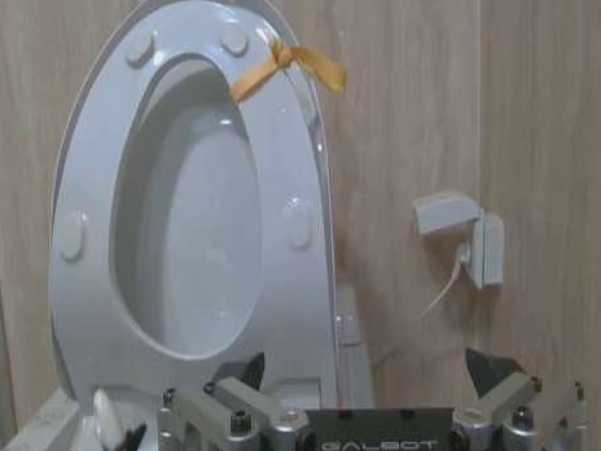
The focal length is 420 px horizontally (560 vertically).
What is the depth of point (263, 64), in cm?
54.0
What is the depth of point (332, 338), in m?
0.537
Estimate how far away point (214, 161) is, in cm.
61.7
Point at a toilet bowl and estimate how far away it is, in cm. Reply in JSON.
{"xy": [193, 228], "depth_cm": 61.5}
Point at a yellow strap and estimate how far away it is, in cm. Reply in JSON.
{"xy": [328, 70], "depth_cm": 55.5}
